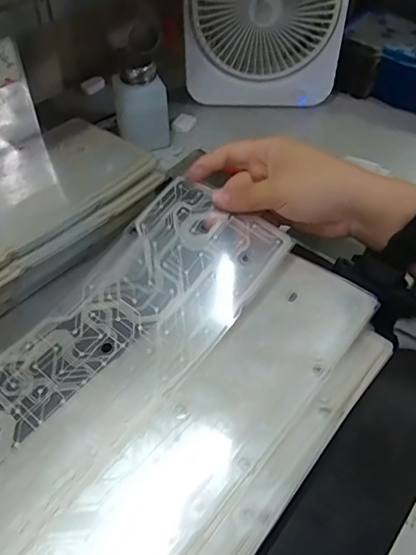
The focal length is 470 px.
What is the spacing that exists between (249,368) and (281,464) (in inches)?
2.65

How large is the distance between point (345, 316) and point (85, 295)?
0.207 metres

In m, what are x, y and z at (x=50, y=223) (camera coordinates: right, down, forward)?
(-0.135, -0.046, 0.398)

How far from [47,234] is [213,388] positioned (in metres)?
0.187

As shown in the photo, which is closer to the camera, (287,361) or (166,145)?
(287,361)

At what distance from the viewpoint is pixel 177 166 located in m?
0.556

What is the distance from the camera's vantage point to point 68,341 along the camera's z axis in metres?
0.358

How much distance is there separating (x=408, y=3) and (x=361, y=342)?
744 mm

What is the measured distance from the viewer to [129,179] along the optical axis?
1.422 ft

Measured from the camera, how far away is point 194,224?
1.289 ft

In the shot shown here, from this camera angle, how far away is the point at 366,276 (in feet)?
1.253

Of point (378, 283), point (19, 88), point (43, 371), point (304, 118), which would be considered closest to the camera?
point (43, 371)

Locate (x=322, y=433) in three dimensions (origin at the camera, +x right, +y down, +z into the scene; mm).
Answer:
(77, 104, 320)

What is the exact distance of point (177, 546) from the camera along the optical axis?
27.0cm

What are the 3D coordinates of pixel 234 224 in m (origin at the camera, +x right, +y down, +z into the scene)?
(0.022, -0.044, 0.391)

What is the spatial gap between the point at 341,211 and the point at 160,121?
0.273 meters

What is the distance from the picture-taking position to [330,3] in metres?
0.538

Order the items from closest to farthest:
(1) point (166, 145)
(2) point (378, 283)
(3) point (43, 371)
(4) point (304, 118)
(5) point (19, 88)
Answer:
1. (3) point (43, 371)
2. (2) point (378, 283)
3. (5) point (19, 88)
4. (1) point (166, 145)
5. (4) point (304, 118)

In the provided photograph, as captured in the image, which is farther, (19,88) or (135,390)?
(19,88)

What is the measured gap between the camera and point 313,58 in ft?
1.933

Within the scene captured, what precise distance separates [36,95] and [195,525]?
626 mm

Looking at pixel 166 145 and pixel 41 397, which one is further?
pixel 166 145

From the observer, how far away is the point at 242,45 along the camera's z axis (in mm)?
583
